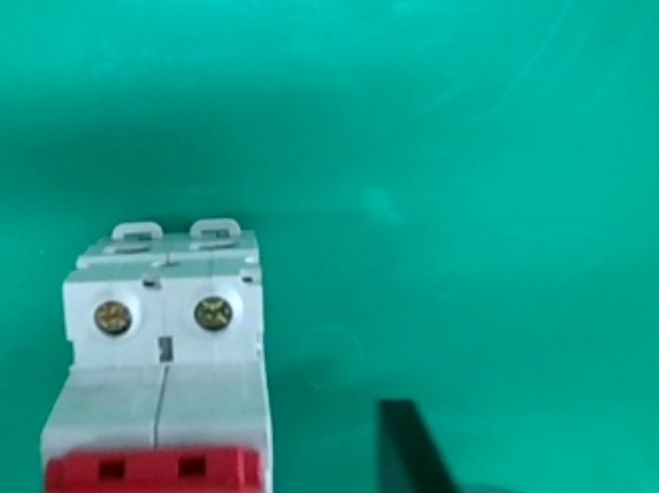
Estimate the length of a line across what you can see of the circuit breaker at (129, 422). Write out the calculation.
True span: about 3.5 cm
Endpoints: (46, 425), (269, 419)
Span in pixels = sqrt((269 - 46)^2 + (425 - 419)^2) = 223 px
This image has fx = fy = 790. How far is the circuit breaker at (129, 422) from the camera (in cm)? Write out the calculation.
Distance from the camera = focal length * true span / span in pixels = 790 * 3.5 / 223 = 12.4 cm
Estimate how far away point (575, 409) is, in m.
0.184
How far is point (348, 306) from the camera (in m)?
0.181
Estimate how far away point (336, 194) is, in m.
0.178
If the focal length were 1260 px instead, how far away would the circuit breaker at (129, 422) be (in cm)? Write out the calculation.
Distance from the camera = focal length * true span / span in pixels = 1260 * 3.5 / 223 = 19.8 cm
